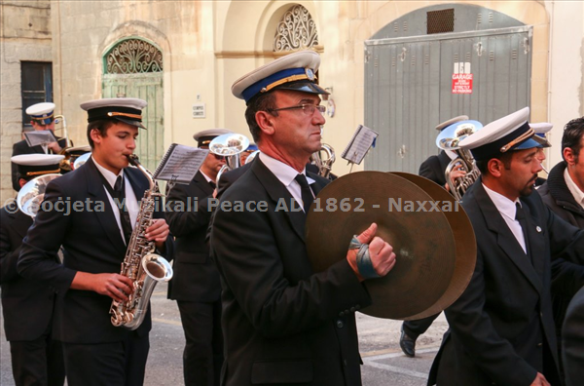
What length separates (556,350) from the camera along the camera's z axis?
3891 millimetres

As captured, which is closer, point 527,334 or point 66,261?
point 527,334

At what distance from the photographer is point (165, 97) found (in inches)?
675

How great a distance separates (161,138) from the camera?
57.7 ft

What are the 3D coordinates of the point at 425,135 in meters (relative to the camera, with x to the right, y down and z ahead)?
(1.81, -0.78, 12.44)

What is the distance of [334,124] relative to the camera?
13914 millimetres

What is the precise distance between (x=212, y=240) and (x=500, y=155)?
145cm

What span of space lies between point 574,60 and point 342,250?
8.55 metres

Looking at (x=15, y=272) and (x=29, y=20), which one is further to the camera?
(x=29, y=20)

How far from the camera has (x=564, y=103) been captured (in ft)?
35.7

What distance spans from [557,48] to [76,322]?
313 inches

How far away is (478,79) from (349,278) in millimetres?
9280

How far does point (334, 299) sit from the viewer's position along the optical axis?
2.96 meters

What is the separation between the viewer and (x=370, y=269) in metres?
2.89

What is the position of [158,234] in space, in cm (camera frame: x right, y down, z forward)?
(-73, 22, 499)

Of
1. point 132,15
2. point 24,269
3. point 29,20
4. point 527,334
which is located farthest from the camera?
point 29,20

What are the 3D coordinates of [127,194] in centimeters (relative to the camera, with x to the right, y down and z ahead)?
(-90, 1, 499)

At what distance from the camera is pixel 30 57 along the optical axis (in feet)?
68.6

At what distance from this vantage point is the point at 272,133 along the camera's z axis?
10.7ft

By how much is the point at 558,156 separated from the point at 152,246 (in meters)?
7.29

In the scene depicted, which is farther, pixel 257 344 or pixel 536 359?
pixel 536 359

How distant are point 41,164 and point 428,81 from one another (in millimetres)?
6940

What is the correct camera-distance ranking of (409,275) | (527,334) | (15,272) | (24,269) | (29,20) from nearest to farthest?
1. (409,275)
2. (527,334)
3. (24,269)
4. (15,272)
5. (29,20)
